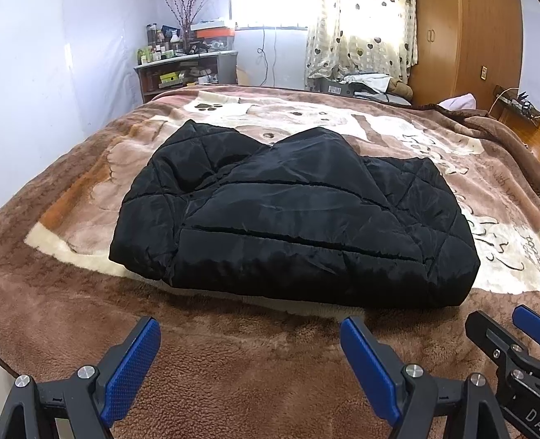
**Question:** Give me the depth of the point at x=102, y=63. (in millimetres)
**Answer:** 1224 mm, roughly.

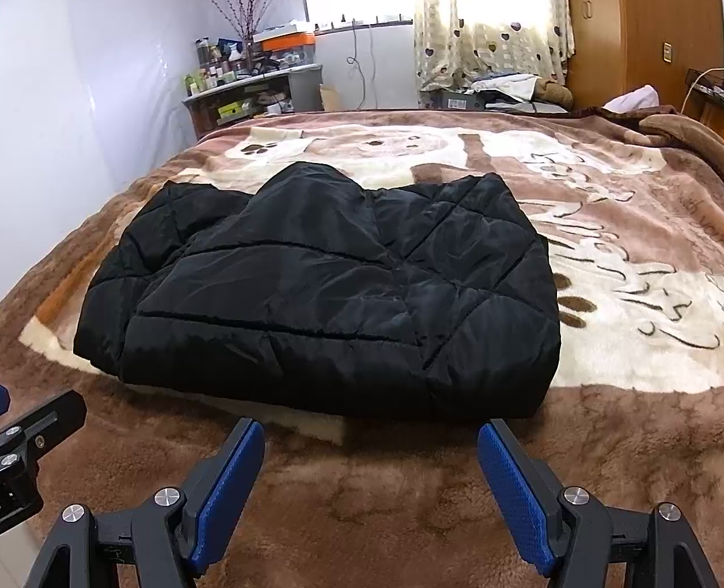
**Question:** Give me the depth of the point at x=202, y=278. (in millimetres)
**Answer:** 291 mm, roughly.

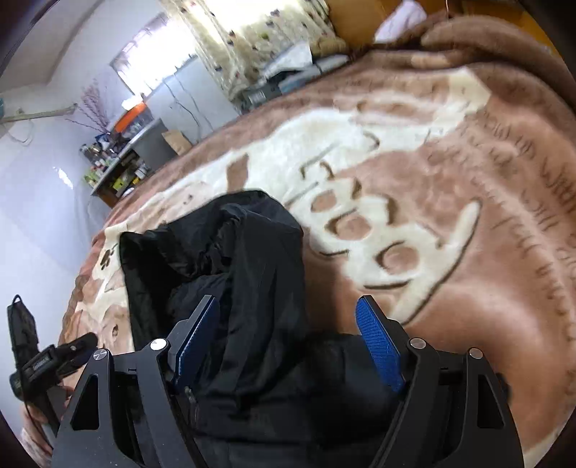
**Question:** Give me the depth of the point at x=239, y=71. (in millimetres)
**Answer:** 1112 mm, roughly.

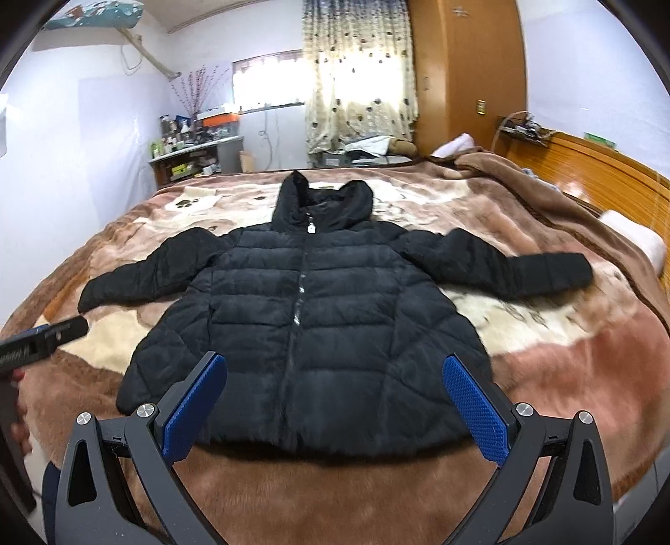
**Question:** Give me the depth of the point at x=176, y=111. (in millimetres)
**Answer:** 1677 mm, roughly.

